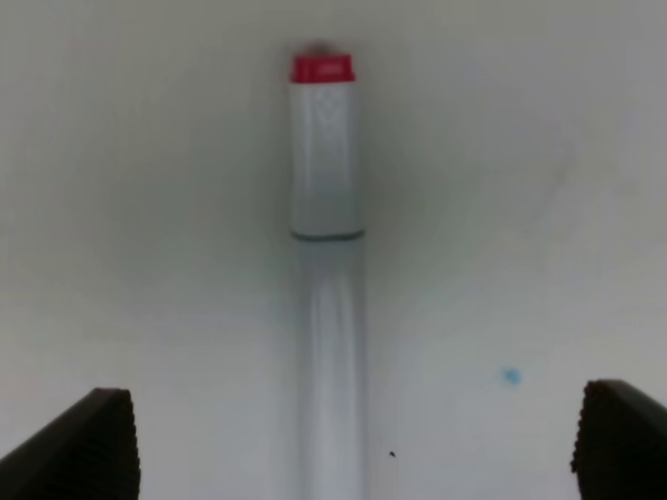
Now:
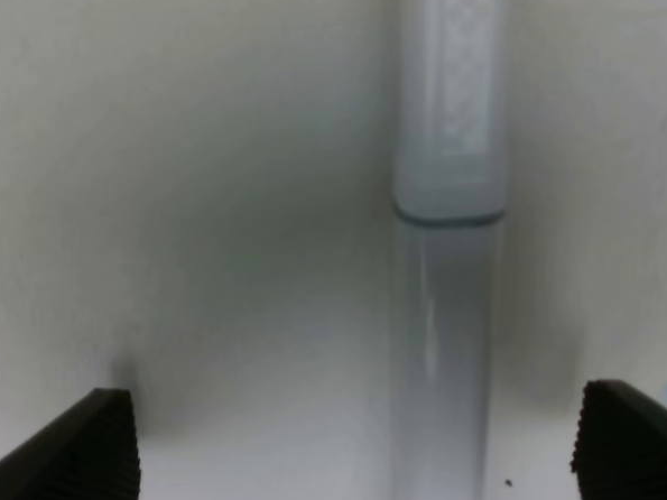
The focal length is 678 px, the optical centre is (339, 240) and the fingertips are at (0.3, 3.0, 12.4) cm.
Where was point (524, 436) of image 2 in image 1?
[399, 410]
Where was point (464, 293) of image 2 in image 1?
[341, 289]
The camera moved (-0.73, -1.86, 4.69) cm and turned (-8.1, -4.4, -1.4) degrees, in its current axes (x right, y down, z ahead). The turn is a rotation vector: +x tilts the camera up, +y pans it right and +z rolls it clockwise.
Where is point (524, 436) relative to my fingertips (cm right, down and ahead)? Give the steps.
Same point in image 1: (399, 410)
Lens distortion: small
Without the rotation = (399, 410) rotated by (8.1, 4.4, 1.4) degrees = (447, 314)
Disparity in y = 314 - 436 = -122 px
Pixels from centre = 314 - 240 = 74 px
Depth = (focal length * move down - pixels from centre * move ahead) / disparity = (678 * (-1.86) - 74 * 4.69) / (-122) = (-1261.08 - 347.06) / (-122) = -1608.14 / (-122) = 13.2 cm
Right of the camera = (x - centre x) * depth / focal length = (524 - 339) * 13.2 / 678 = 3.6 cm
Down from the camera = (y - centre y) * depth / focal length = (436 - 240) * 13.2 / 678 = 3.8 cm
From the fingertips = (right, down, depth) - fingertips = (3.6, 3.8, 13.2) - (0.3, 3.0, 12.4) = (3.3, 0.8, 0.8) cm
Between the fingers? maybe
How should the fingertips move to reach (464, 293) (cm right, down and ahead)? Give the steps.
Same point in image 1: (341, 289)
Lens distortion: small
Without the rotation = (341, 289) rotated by (8.1, 4.4, 1.4) degrees = (393, 194)
Disparity in y = 194 - 293 = -99 px
Pixels from centre = 194 - 240 = -46 px
Depth = (focal length * move down - pixels from centre * move ahead) / disparity = (678 * (-1.86) - (-46) * 4.69) / (-99) = (-1261.08 - (-215.74)) / (-99) = -1045.34 / (-99) = 10.6 cm
Right of the camera = (x - centre x) * depth / focal length = (464 - 339) * 10.6 / 678 = 2.0 cm
Down from the camera = (y - centre y) * depth / focal length = (293 - 240) * 10.6 / 678 = 0.8 cm
From the fingertips = (right, down, depth) - fingertips = (2.0, 0.8, 10.6) - (0.3, 3.0, 12.4) = (1.7, -2.2, -1.8) cm
Between the fingers? no
